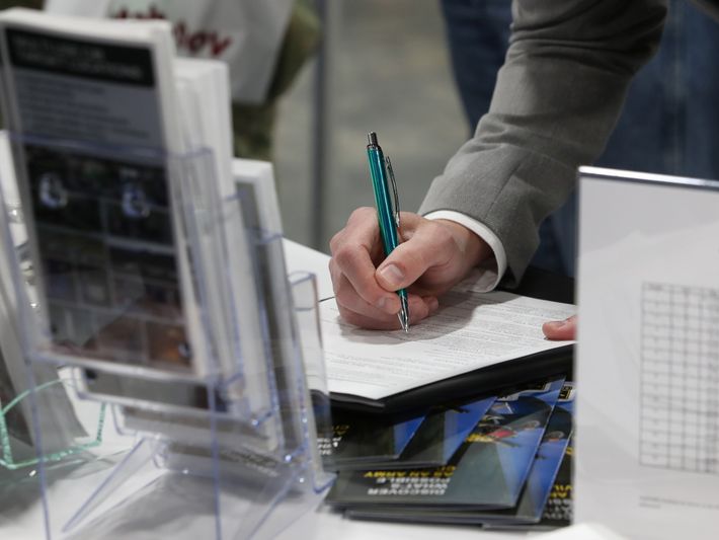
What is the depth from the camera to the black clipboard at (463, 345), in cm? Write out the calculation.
Edges: (325, 358), (574, 343)
Actual size parallel to the image plane ≈ 16.3 cm
Apparent size = √((574 − 325)² + (358 − 343)²) = 249 px
Focal length ≈ 1960 px
Depth = focal length × actual size / apparent size = 1960 × 16.3 / 249 = 128.3 cm
